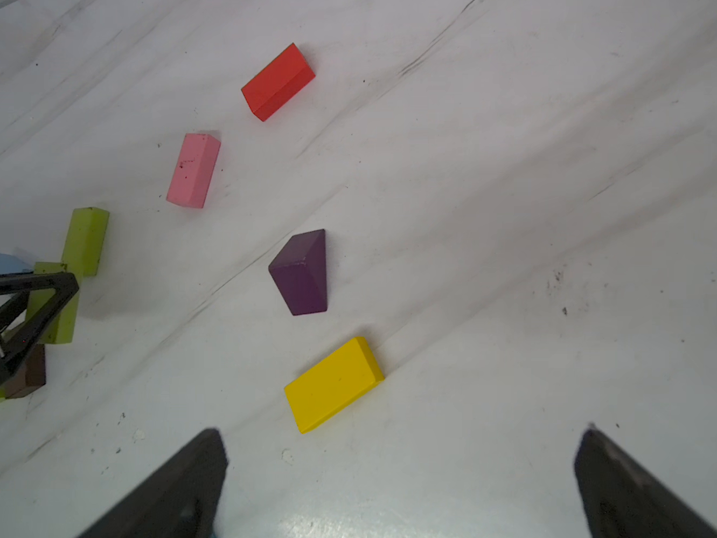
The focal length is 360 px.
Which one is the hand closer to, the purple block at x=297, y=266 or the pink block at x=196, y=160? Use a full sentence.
Of the purple block at x=297, y=266 and the pink block at x=196, y=160, the manipulator's fingertips sit nearer to the purple block.
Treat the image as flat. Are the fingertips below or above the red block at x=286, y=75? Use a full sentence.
The fingertips appear below the red block at x=286, y=75 in the image.
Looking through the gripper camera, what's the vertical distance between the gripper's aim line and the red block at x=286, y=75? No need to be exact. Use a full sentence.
On the wrist cam picture, the red block at x=286, y=75 is away from where the fingers aim, vertically, by 0.07 m up.
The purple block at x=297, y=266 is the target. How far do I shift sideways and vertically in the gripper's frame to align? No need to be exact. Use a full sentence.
The alignment correction needed for the purple block at x=297, y=266 in gripper coordinates is 0.06 m to the left and 0.03 m down.
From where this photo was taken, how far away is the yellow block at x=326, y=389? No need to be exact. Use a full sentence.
Looking through the camera, the yellow block at x=326, y=389 is about 0.23 m away.
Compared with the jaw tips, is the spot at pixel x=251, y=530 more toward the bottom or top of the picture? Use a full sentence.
The spot at pixel x=251, y=530 is closer to the bottom edge than the jaw tips.
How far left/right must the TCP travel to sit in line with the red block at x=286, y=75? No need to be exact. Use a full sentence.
The horizontal offset in the image from the tool tip to the red block at x=286, y=75 is 0.09 m to the left.
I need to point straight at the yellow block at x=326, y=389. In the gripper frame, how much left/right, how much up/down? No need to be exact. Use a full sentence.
Aligning the claw with the yellow block at x=326, y=389 in gripper coordinates takes 0.04 m to the left and 0.09 m down.
